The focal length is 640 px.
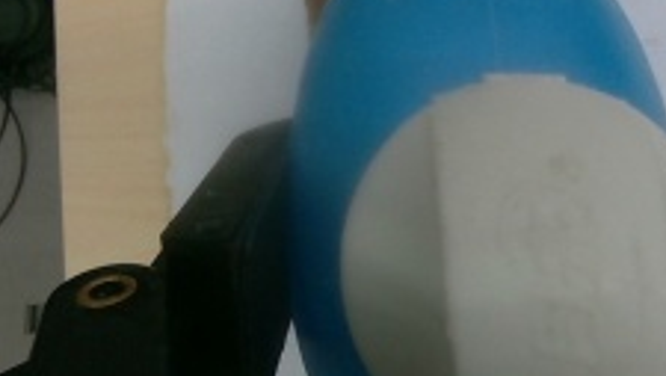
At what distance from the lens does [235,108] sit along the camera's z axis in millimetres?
428

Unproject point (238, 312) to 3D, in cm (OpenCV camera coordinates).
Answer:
(-1.0, 1.4, 7.4)

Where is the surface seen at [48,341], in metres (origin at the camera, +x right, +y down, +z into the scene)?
(-0.026, 0.014, 0.066)

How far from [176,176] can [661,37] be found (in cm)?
33.0

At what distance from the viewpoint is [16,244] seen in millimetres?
1076

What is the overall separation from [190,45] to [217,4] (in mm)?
33

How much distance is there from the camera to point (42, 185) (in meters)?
1.064

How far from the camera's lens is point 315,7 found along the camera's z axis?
261 mm

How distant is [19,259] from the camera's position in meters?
1.075

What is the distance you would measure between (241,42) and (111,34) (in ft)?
0.310

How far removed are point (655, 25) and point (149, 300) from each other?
0.407m

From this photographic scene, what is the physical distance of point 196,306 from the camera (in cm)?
7.5

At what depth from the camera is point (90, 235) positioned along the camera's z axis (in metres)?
0.455

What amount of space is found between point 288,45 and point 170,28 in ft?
0.271

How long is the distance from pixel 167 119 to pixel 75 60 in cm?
8.1

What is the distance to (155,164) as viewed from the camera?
0.446 metres

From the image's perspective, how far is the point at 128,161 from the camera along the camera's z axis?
449mm

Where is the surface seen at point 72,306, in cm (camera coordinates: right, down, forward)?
(-2.6, 1.2, 7.0)
